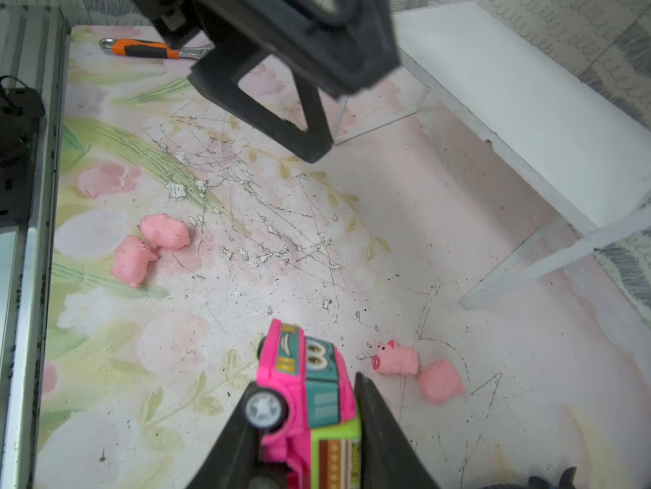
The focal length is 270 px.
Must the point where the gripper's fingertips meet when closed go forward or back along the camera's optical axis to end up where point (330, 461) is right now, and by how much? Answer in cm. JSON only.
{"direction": "back", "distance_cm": 2.5}

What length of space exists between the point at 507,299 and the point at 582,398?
0.393 feet

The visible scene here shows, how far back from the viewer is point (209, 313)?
277 mm

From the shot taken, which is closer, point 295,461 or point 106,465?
point 295,461

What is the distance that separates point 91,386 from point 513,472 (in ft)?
1.322

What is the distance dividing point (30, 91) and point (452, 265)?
597 mm

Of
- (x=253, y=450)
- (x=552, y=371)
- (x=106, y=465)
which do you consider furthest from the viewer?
(x=552, y=371)

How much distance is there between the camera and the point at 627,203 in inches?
9.55

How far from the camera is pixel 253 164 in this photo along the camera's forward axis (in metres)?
0.377

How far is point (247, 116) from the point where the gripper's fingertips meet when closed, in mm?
123

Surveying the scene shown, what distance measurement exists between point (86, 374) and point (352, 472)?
0.275m

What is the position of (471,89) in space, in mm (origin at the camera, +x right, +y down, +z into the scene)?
(140, -140, 272)

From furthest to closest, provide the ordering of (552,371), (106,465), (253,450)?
(552,371)
(106,465)
(253,450)

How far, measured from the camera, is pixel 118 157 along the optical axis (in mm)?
330

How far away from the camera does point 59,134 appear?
325 mm

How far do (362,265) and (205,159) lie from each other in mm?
250

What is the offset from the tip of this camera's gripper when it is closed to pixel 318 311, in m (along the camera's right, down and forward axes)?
(-0.003, 0.021, 0.211)

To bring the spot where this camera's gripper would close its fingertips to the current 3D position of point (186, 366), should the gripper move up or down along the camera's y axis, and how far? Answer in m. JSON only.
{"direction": "down", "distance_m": 0.059}

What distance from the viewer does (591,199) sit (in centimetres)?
23.5

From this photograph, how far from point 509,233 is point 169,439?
0.491 m

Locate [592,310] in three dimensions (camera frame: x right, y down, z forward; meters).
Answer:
(0.365, 0.084, 0.406)

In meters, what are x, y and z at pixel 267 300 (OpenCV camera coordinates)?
(-0.065, 0.057, 0.298)

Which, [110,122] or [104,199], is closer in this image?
[104,199]

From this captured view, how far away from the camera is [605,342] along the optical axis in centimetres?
38.6

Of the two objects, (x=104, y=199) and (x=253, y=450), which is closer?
(x=253, y=450)

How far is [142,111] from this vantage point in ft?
1.220

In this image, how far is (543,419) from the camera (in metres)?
0.318
